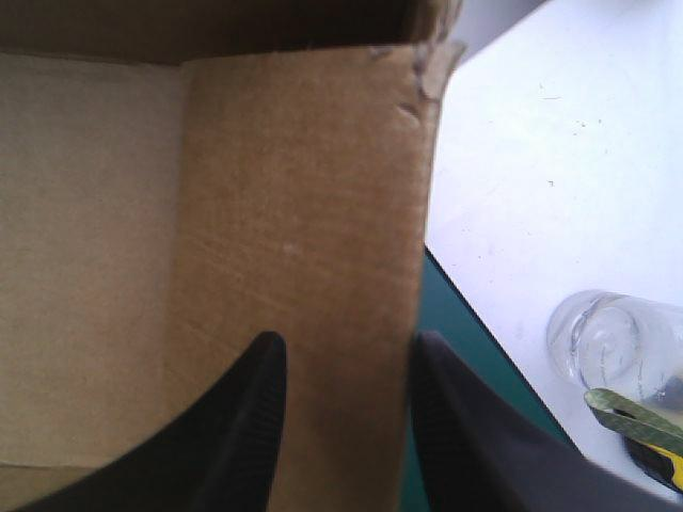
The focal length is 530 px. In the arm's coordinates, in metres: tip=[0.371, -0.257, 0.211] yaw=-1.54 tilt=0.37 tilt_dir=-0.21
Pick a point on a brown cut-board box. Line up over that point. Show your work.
Brown cut-board box: at (275, 205)
Where the gripper would land: (344, 365)
Gap right in the image ≈ -0.018 m
Gap up in the image ≈ 0.040 m
Image right, in the arm's axes = (cos(yaw), sin(yaw)) = (cos(-1.54), sin(-1.54)) = (0.031, -1.000)
Image up, in the arm's axes = (-sin(yaw), cos(yaw)) = (1.000, 0.031)
Move = gap right · image right + gap up · image up = -0.018 · (0.031, -1.000) + 0.040 · (1.000, 0.031) = (0.039, 0.019) m
Goal = tip + move = (0.371, -0.257) + (0.039, 0.019) = (0.410, -0.238) m
Distance to move = √(0.039² + 0.019²) = 0.043 m
Lined up before moving (within 0.02 m)? 0.043 ≥ 0.02, so no
